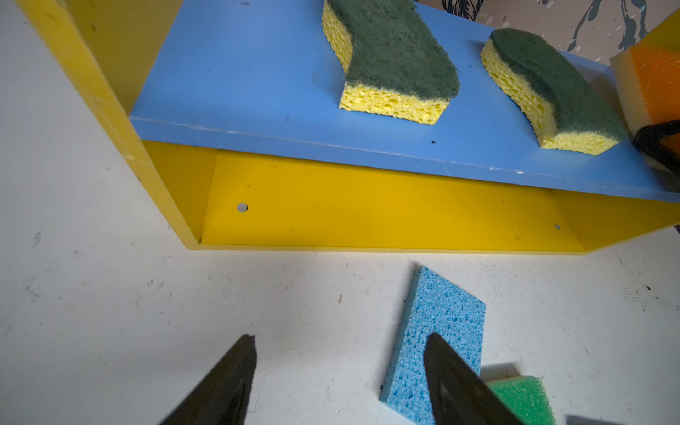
Looking at this photo, what's the depth of pixel (131,81)?
=> Its depth is about 10.0 cm.
depth check: pixel (106,81) beyond pixel (349,246)?
=> no
So how far away from us is pixel (523,380) in this picture?
=> The camera is 22.0 cm from pixel (523,380).
Depth reading at pixel (289,96)?
=> 12.9 cm.
